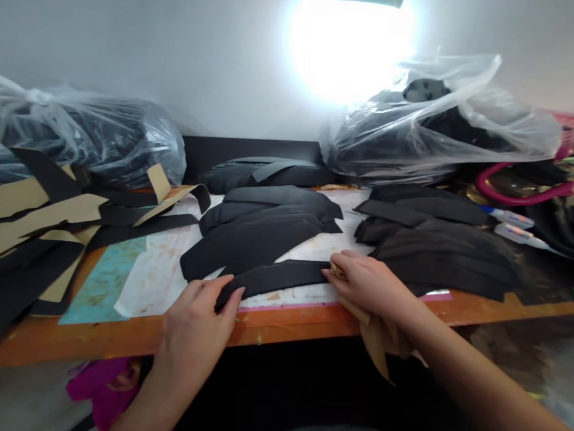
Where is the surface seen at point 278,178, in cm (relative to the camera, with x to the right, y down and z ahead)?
(-1.8, -10.2, 40.4)

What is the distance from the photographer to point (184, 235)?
33.9 centimetres

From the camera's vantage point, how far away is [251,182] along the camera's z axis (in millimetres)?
398

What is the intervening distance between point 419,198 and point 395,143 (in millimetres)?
155

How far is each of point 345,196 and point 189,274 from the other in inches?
13.72

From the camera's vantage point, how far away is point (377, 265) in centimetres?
24.8

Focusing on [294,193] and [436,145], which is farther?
[294,193]

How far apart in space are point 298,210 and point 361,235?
12.5 cm

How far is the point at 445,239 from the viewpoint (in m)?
0.311

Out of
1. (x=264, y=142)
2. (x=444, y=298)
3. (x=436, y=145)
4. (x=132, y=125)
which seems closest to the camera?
(x=436, y=145)

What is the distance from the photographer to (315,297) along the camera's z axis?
0.280m

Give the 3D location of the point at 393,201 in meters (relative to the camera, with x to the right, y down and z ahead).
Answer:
(0.204, -0.036, 0.356)

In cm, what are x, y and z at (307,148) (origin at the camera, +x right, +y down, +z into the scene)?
(6.1, -25.6, 54.7)

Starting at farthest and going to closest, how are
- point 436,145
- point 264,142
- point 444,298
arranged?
point 264,142, point 444,298, point 436,145

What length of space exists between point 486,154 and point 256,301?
0.435 m

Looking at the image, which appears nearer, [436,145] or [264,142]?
[436,145]

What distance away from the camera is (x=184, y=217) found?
1.161 ft

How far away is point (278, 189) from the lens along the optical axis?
14.76 inches

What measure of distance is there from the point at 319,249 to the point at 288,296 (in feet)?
0.358

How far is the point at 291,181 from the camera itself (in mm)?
415

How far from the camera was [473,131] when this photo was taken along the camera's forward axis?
0.359 metres

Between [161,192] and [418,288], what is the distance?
499 mm

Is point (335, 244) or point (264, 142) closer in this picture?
point (335, 244)
